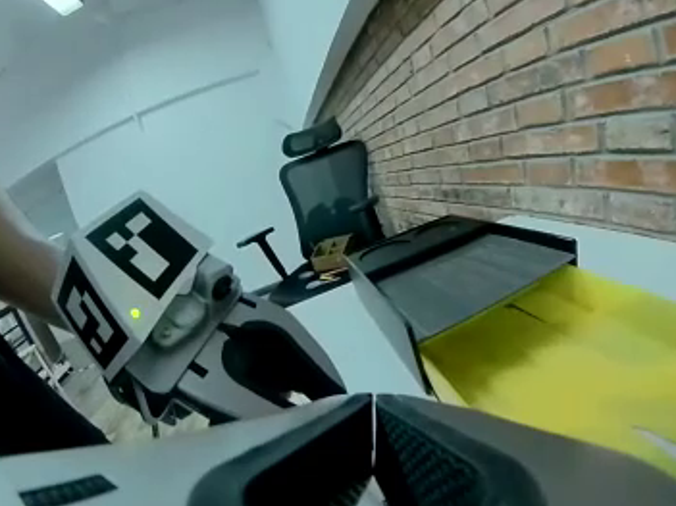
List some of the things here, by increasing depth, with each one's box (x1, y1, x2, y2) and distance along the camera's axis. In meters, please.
cardboard box: [310, 235, 352, 275]; 1.390 m
black office chair: [237, 119, 383, 306]; 1.490 m

